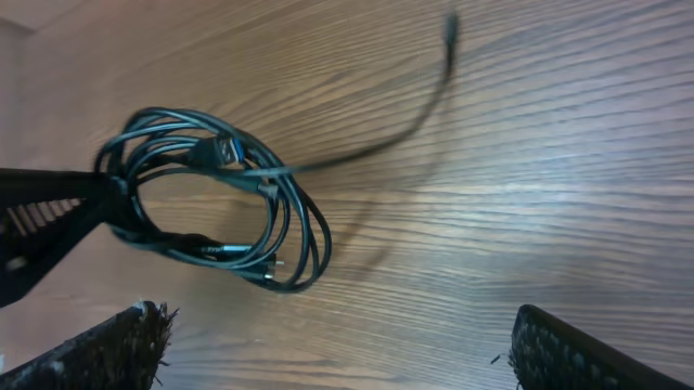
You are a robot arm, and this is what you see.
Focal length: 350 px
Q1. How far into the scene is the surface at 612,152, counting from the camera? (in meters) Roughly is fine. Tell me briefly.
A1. Roughly 0.24 meters from the viewpoint.

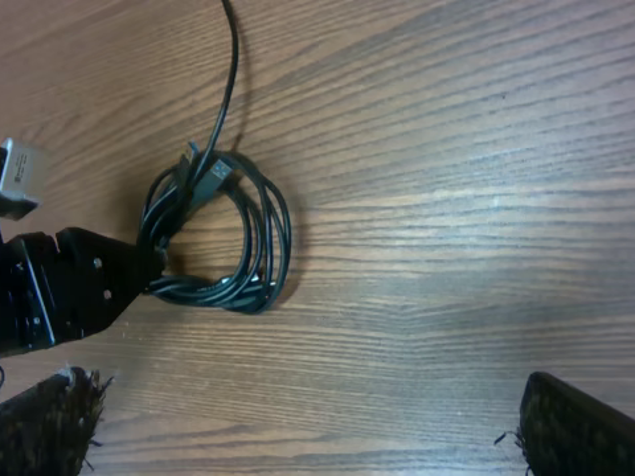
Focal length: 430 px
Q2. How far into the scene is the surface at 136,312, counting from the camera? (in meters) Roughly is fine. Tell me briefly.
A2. Roughly 0.38 meters from the viewpoint.

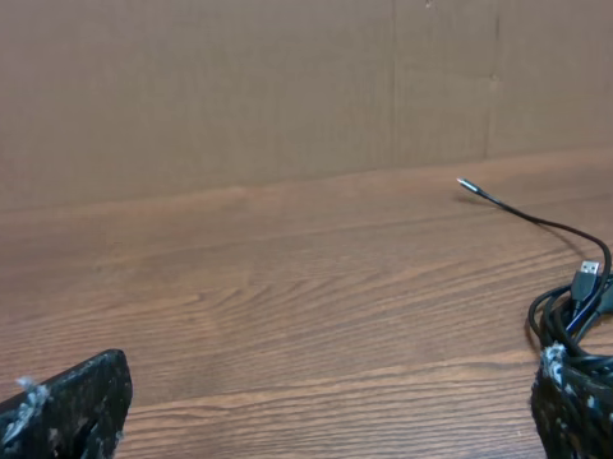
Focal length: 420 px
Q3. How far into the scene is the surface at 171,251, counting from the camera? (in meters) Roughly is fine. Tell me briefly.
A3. Roughly 0.48 meters from the viewpoint.

